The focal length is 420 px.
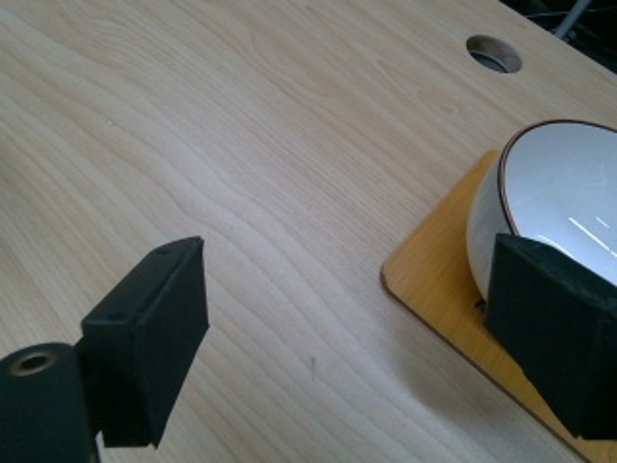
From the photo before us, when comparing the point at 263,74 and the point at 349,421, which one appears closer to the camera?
the point at 349,421

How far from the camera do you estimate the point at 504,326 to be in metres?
0.091

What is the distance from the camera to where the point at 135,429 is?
0.227 feet

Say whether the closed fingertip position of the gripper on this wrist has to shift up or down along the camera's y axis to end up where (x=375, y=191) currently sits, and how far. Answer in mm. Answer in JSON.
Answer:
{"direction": "up", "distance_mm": 29}

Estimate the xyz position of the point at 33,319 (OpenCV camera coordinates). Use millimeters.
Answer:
(-110, 35, 168)

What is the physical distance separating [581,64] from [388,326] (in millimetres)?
318

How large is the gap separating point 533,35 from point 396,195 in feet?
0.822

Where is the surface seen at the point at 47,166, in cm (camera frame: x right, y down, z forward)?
(-12.8, -3.2, 20.6)

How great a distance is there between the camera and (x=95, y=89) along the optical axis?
9.38 inches

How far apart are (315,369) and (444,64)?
25.3 cm

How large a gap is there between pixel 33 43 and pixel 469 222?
10.46 inches

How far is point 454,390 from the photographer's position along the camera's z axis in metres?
0.184

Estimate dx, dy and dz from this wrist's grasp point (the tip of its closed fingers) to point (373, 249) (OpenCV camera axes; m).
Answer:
(0.023, 0.003, 0.103)

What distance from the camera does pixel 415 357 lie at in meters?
0.189

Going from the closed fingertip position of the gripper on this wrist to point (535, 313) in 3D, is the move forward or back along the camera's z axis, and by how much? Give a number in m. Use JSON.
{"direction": "back", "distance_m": 0.032}

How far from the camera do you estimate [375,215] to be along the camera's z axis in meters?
0.228

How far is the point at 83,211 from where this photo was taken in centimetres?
19.7

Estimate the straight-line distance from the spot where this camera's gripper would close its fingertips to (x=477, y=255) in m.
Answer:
0.087

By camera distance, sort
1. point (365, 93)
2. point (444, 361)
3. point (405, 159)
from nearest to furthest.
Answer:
point (444, 361)
point (405, 159)
point (365, 93)

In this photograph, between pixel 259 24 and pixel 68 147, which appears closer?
pixel 68 147

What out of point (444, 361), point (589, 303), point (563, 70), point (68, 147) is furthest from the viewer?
point (563, 70)

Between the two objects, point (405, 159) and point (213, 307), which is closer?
point (213, 307)

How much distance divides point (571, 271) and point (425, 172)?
18.1 centimetres

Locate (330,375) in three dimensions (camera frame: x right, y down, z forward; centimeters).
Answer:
(1.0, 6.1, 17.8)

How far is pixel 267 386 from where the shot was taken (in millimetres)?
171

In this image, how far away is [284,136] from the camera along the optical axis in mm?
246
